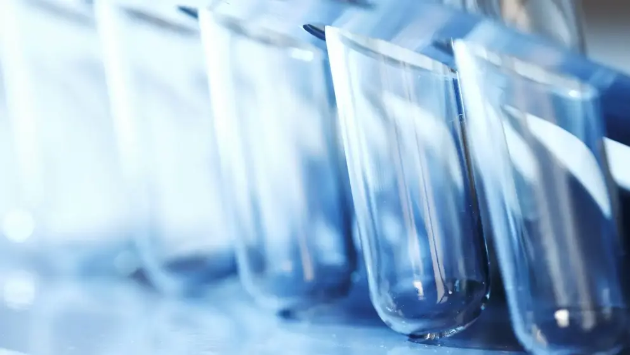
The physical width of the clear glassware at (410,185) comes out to 15 millimetres.
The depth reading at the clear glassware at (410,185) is 141 millimetres.
